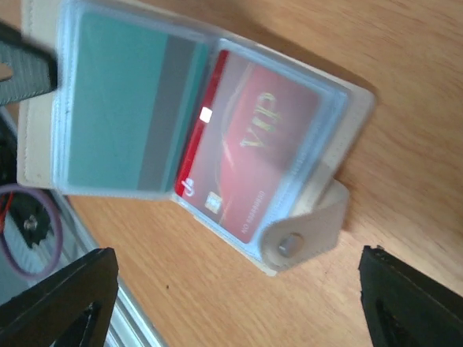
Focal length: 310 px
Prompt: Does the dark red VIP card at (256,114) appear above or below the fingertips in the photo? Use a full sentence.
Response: In the photo, the dark red VIP card at (256,114) is above the fingertips.

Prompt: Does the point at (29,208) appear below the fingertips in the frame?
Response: No.

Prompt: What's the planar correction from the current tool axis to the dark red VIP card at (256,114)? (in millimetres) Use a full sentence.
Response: Lining the jaws up with the dark red VIP card requires a translation of 8 millimeters right and 27 millimeters up.

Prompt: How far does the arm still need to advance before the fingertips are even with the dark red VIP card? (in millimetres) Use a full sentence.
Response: The approach-axis offset between the TCP and the dark red VIP card is 65 millimeters.

